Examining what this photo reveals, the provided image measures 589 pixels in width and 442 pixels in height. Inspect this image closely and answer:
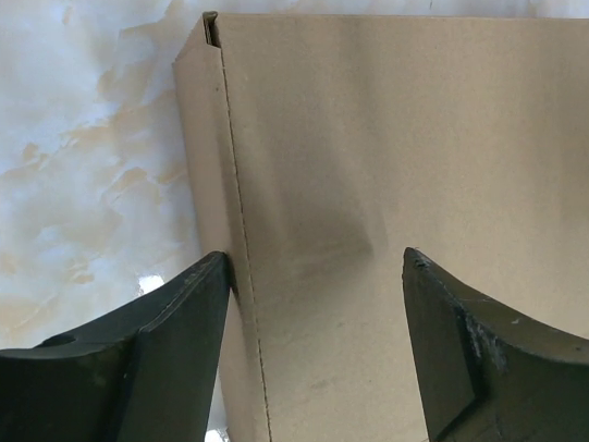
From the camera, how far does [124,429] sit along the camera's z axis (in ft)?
0.234

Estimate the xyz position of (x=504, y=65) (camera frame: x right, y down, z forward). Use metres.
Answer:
(0.086, -0.064, 0.168)

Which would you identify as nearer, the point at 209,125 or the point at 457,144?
the point at 209,125

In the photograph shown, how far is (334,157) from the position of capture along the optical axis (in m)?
0.145

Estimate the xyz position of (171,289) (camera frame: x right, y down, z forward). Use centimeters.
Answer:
(-3.0, 1.7, 10.8)

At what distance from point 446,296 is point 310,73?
8.1cm

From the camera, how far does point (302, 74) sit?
0.440ft

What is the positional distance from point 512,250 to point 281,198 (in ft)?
0.391

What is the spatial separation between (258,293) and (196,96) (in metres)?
0.069

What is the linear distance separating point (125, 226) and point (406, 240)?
0.379 feet

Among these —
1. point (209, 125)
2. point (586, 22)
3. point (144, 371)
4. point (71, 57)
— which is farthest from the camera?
point (586, 22)

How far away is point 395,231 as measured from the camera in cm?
16.2

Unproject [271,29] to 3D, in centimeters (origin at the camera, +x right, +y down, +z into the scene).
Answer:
(-0.7, -5.8, 12.8)

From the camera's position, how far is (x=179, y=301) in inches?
3.90

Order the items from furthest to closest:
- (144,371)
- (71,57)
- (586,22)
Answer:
(586,22) > (71,57) > (144,371)

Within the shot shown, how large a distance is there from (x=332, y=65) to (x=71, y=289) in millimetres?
136

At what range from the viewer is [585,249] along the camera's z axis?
0.216 meters

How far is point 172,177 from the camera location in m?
0.184

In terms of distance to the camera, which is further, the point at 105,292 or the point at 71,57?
the point at 105,292

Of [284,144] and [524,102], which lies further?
[524,102]

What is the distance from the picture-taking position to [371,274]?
0.160 m

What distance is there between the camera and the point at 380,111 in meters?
0.149

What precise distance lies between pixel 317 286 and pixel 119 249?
8.8 cm
